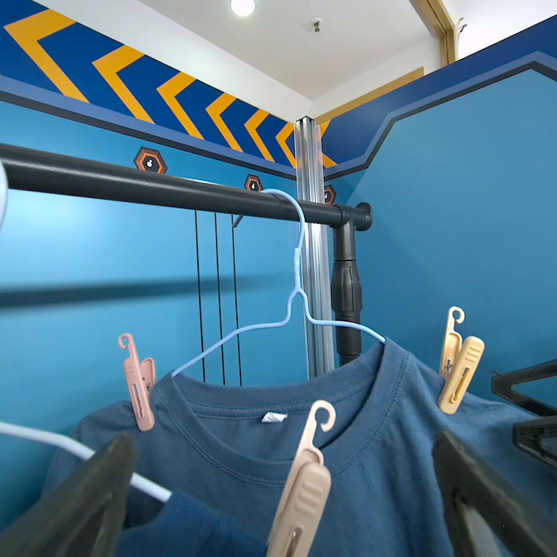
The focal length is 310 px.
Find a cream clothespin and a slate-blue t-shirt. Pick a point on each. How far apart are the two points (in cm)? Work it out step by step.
Cream clothespin: at (309, 482), depth ≈ 12.2 cm
Slate-blue t-shirt: at (210, 451), depth ≈ 24.5 cm
Gap in the image plane ≈ 8.8 cm
Depth gap = 24.5 − 12.2 = 12.3 cm
Straight-line distance = √(gap in the image plane² + depth gap²) = √(8.8² + 12.3²) = 15.1 cm
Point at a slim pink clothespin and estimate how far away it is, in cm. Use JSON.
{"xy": [139, 370], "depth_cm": 25.7}
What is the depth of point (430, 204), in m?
0.530
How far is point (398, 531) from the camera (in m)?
0.236
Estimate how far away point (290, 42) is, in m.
2.039
